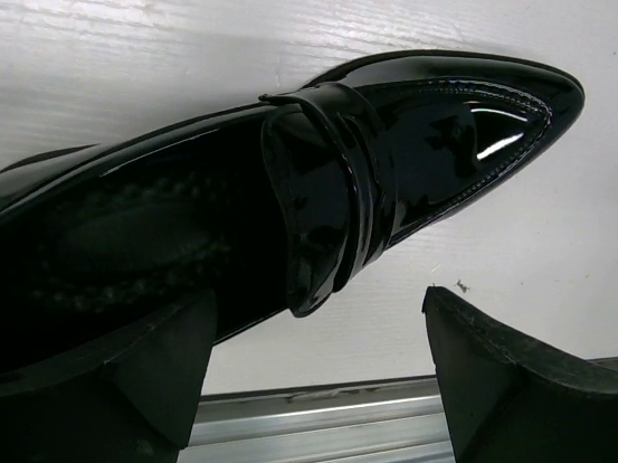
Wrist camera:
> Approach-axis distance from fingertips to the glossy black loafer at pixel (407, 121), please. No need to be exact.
~8 cm.
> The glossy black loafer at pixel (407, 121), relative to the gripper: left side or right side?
Right.
